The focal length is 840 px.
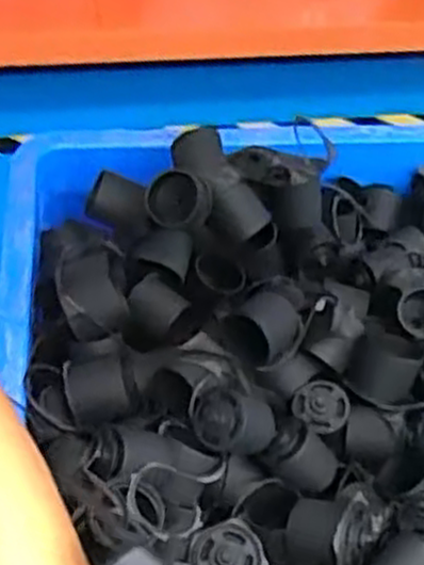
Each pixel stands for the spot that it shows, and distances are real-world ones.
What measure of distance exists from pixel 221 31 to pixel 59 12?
12.36 inches

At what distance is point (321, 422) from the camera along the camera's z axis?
0.447 metres

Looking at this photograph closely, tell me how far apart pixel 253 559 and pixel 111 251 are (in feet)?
0.633

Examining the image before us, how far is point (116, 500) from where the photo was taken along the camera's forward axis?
0.383 meters

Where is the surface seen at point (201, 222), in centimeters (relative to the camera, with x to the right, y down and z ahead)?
(-0.6, -3.3, 48.5)

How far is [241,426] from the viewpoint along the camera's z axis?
0.401 metres

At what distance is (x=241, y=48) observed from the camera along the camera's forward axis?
5.465ft

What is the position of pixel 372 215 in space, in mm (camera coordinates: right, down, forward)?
(111, -45, 604)

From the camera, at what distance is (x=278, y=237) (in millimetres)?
524

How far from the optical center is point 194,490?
1.330 feet

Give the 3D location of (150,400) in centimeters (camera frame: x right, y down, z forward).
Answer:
(-3.2, 6.2, 43.4)

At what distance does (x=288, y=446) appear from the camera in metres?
0.428

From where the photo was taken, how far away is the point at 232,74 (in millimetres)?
1759

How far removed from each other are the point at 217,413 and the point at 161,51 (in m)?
1.356

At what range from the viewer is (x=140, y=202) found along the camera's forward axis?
48.5 centimetres
